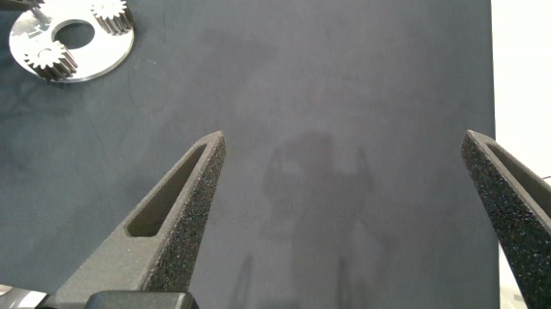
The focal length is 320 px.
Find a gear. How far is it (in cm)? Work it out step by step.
Position in the image: (111, 11)
Opposite edges: (98, 20), (126, 7)
Apparent span = √((126 − 98)² + (20 − 7)²) = 31 px
Real span ≈ 3.8 cm
Depth = focal length × real span / apparent span = 320 × 3.8 / 31 = 39.2 cm
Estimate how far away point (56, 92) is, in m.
0.375
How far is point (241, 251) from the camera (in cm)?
33.4
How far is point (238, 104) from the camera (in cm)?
40.0
